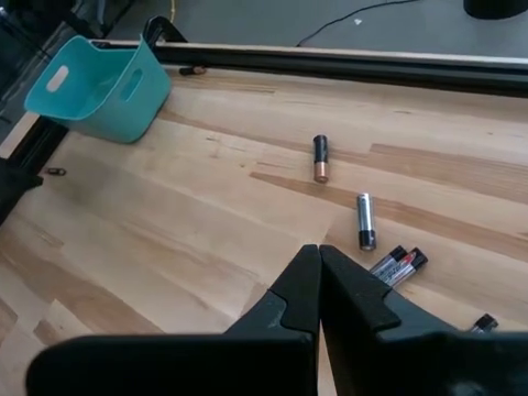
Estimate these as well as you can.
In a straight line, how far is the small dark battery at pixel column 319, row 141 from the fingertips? Approximately 26.3 cm
